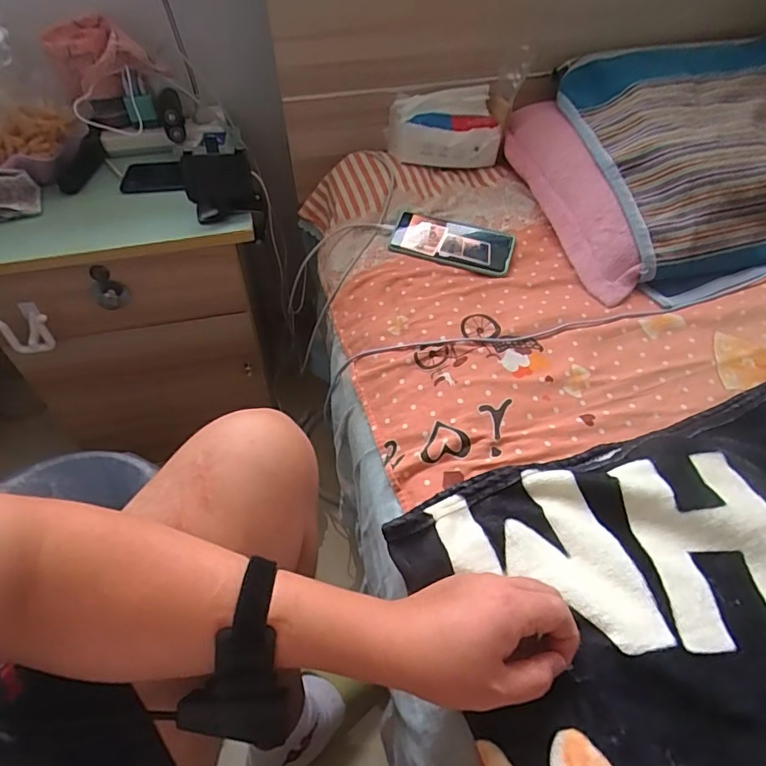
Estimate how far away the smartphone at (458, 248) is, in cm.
71.6
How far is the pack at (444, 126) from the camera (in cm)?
79.9
